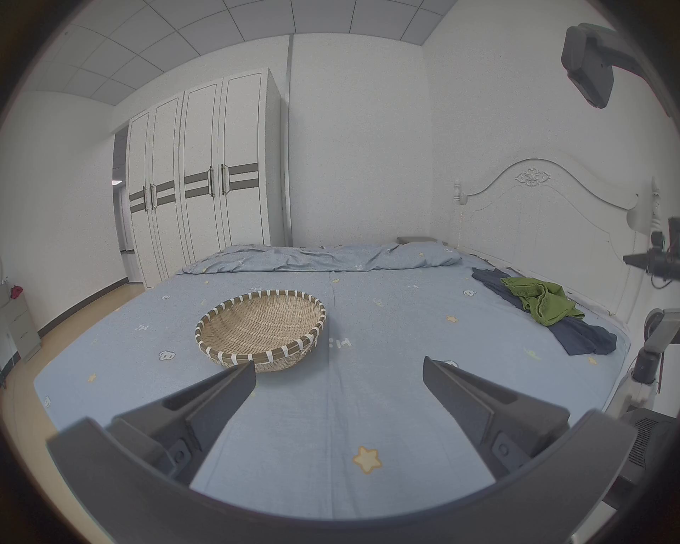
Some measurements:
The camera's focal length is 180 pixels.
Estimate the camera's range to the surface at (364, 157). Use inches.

65.5

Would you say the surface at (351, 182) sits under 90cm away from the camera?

nope

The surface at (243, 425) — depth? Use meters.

0.203

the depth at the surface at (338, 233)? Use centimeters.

188.8

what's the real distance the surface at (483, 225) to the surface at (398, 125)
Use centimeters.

136.7

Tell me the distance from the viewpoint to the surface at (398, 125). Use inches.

61.3

